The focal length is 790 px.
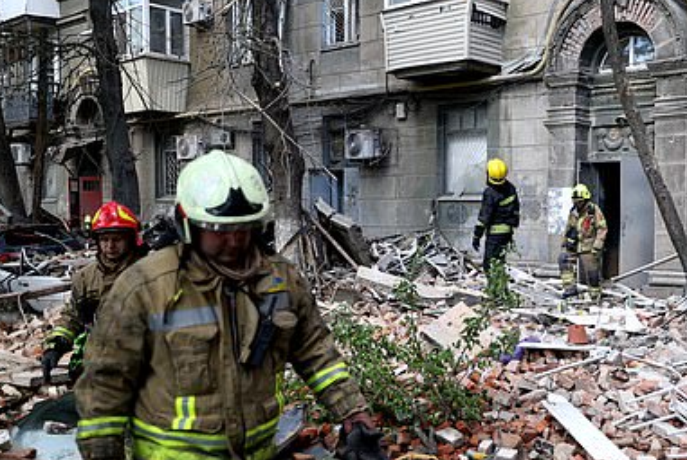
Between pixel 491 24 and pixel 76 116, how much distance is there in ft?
48.6

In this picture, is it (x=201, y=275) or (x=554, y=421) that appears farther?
(x=554, y=421)

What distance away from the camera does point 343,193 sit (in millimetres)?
17460

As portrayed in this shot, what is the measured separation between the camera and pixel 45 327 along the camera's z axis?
32.4ft

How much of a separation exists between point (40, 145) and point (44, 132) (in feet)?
1.25

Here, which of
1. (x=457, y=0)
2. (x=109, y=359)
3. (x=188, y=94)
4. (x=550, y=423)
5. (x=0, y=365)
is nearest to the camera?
(x=109, y=359)

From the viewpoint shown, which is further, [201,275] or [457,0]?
[457,0]

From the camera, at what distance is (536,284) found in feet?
36.0

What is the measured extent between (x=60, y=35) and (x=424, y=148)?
47.5 ft

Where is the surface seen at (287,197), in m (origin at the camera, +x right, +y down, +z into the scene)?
(-0.79, -0.47, 11.46)

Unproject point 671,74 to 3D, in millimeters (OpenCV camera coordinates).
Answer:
(4964, -2348, 11591)

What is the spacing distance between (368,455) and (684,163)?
10138 millimetres

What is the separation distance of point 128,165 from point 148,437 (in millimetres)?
10330

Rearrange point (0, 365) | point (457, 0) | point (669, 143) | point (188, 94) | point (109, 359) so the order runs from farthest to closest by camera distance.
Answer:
point (188, 94)
point (457, 0)
point (669, 143)
point (0, 365)
point (109, 359)

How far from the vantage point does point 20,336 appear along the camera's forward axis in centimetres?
959

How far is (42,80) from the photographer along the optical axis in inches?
728

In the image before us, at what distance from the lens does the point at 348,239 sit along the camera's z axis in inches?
474

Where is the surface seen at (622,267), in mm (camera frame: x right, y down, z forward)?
(4711, 639, 13036)

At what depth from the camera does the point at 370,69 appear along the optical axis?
1642 centimetres

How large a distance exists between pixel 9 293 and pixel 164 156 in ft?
34.4

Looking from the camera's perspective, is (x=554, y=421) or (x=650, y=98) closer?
(x=554, y=421)

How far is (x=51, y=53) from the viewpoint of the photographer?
575 inches

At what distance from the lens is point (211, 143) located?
1964cm
